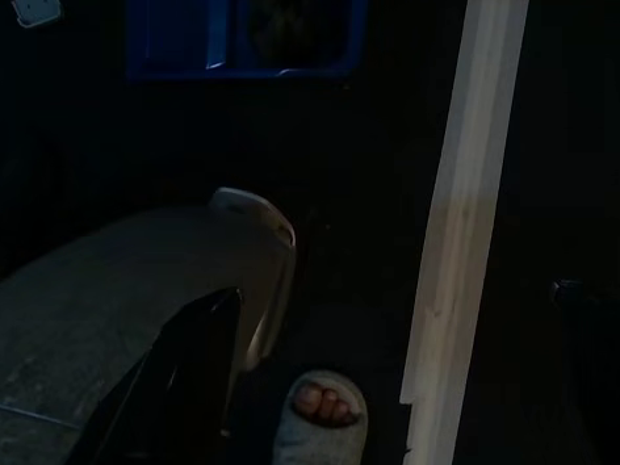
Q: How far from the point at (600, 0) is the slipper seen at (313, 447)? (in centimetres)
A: 57.9 centimetres
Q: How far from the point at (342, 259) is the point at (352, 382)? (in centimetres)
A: 14.5 centimetres
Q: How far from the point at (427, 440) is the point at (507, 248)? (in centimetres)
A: 24.2 centimetres
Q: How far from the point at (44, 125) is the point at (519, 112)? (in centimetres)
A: 50.6 centimetres
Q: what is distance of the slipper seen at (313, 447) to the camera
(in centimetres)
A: 58.9 centimetres
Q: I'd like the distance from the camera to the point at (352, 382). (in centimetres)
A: 60.5 centimetres
